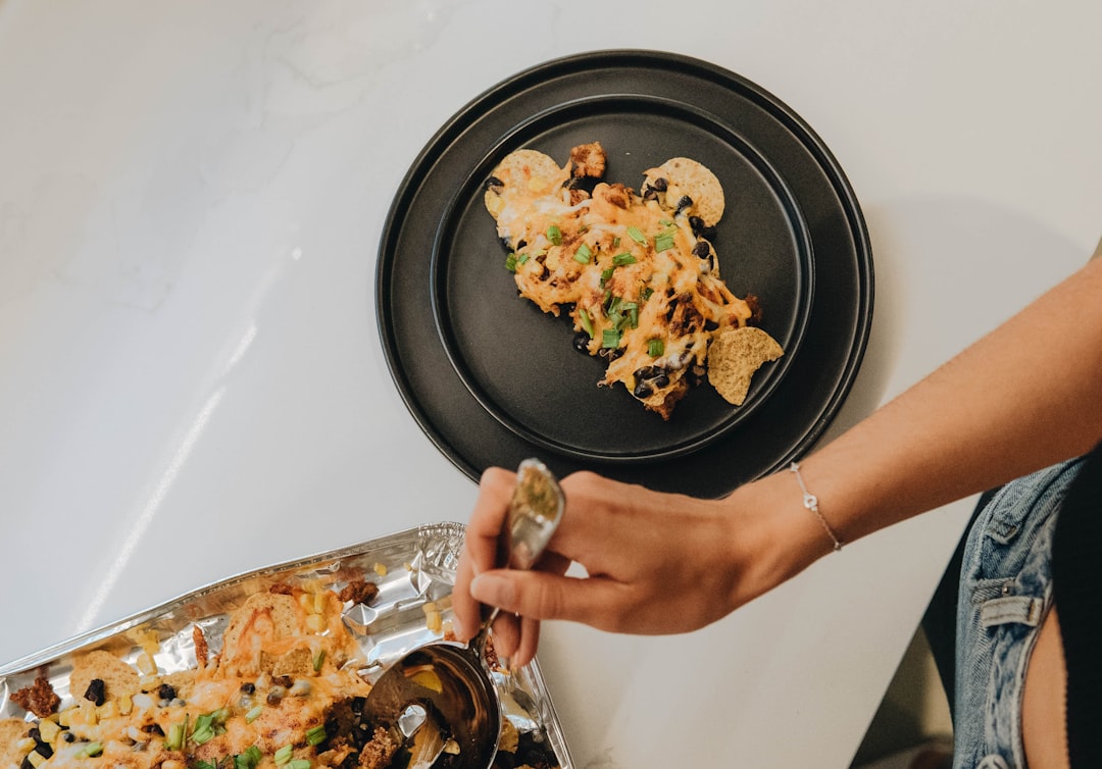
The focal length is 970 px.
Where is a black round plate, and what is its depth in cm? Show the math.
Position in the image: (531, 355)
Edge pixels: (381, 311), (869, 249)
Apparent span = √((869 − 381)² + (311 − 249)²) = 492 px
True span ≈ 30.4 cm
Distance = focal length × true span ÷ apparent span = 970 × 30.4 ÷ 492 = 59.9 cm
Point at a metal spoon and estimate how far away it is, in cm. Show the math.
Position in the image: (467, 662)
Edge pixels: (421, 764), (549, 470)
Apparent span = √((549 − 421)² + (764 − 470)²) = 321 px
True span ≈ 17.1 cm
Distance = focal length × true span ÷ apparent span = 970 × 17.1 ÷ 321 = 51.7 cm
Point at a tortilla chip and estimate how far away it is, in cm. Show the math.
Position in the image: (523, 176)
Edge pixels: (483, 195), (556, 163)
Apparent span = √((556 − 483)² + (195 − 163)²) = 80 px
True span ≈ 5.0 cm
Distance = focal length × true span ÷ apparent span = 970 × 5.0 ÷ 80 = 60.6 cm
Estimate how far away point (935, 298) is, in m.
0.612
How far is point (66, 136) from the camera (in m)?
0.630
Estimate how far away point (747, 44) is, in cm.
63.9
